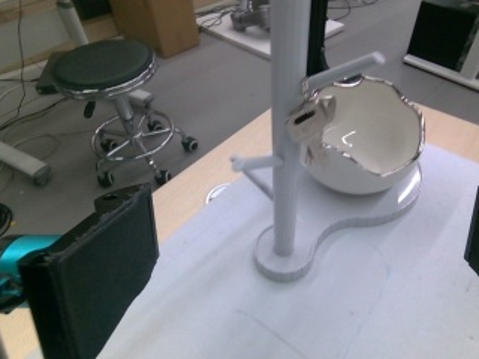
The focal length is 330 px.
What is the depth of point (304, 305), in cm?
28.8
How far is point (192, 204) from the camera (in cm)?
39.4
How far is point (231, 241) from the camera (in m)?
0.335
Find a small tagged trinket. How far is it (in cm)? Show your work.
Location: (310, 117)
Edge pixels: (288, 124), (322, 130)
Apparent size = √((322 - 288)² + (130 - 124)²) = 35 px
True size ≈ 2.1 cm
Distance = focal length · true size / apparent size = 330 · 2.1 / 35 = 19.8 cm
